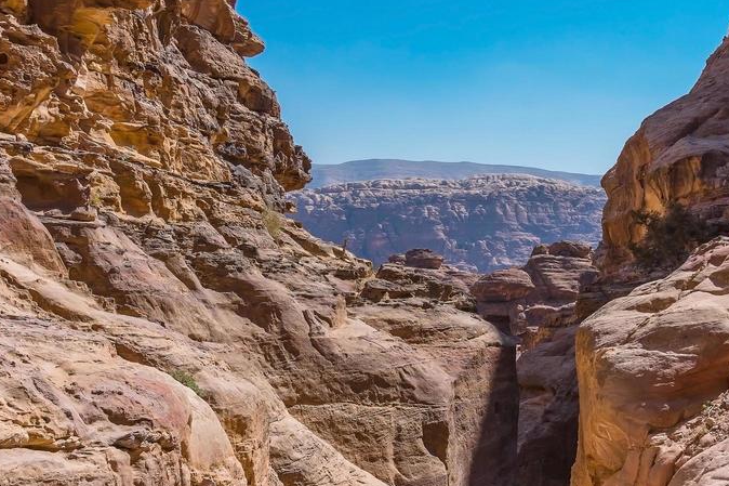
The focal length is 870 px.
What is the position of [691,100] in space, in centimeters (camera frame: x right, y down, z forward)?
(1138, -496, 2914)

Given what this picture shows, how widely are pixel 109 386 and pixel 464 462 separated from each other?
455 inches

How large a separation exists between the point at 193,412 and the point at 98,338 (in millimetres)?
1189

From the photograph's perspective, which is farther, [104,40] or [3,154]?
[104,40]

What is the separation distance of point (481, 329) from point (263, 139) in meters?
9.45

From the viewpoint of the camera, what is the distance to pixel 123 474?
7109mm

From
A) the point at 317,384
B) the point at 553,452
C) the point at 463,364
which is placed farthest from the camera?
the point at 553,452

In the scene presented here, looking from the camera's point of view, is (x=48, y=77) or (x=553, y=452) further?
(x=553, y=452)

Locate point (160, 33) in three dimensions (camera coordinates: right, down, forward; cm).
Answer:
(-532, -557, 2359)

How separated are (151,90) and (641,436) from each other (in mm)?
15097

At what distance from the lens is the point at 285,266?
17.0 meters

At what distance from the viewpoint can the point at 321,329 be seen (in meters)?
16.0

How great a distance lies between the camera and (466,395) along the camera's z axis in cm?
1853

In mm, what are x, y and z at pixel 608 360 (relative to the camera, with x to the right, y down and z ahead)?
(3187, 1533, 11151)

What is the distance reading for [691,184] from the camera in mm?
25448

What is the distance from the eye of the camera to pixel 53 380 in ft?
24.1

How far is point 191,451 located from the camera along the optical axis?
8.33 metres

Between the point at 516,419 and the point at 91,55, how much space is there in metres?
12.7

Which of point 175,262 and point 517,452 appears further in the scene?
point 517,452

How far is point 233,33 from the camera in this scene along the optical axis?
28475mm

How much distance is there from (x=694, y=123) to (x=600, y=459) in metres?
19.7

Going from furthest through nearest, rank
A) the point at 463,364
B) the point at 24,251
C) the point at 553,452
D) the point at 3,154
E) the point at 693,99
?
the point at 693,99 > the point at 553,452 > the point at 463,364 > the point at 3,154 > the point at 24,251

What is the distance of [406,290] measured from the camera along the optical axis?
2056cm
